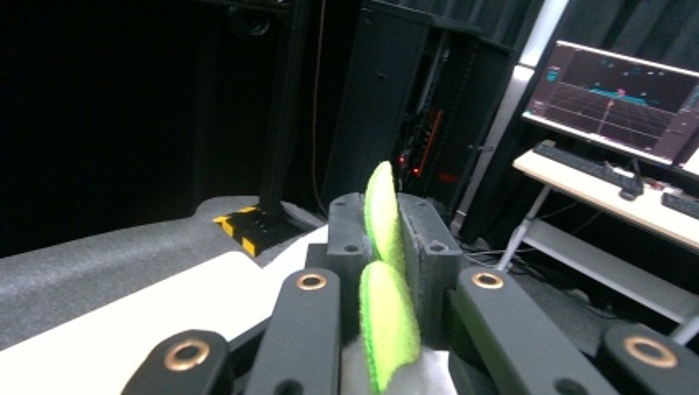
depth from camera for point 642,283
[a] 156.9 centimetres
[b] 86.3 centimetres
[a] 156.9 centimetres

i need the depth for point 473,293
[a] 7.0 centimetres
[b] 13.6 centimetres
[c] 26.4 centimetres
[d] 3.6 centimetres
[a] 7.0 centimetres

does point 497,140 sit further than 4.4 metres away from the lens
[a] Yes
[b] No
[b] No

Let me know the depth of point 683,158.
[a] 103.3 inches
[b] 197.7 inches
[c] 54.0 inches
[c] 54.0 inches

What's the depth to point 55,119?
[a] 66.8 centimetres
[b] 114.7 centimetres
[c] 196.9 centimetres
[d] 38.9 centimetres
[b] 114.7 centimetres

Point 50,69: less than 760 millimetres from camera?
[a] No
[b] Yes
[a] No

